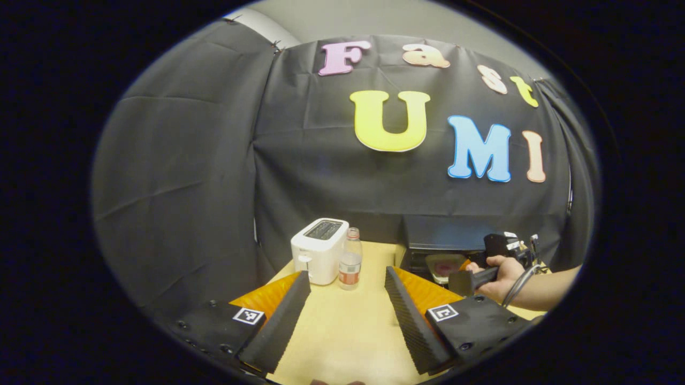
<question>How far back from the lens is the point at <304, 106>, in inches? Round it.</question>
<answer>28 inches</answer>
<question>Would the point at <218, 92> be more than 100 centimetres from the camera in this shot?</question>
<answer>nope</answer>
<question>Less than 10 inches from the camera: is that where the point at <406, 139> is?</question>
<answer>nope</answer>
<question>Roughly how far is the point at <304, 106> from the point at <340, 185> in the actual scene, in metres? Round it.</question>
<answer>0.48 metres</answer>
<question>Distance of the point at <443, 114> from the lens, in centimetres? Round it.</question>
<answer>59 centimetres</answer>
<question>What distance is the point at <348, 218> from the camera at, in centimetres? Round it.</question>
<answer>79 centimetres</answer>
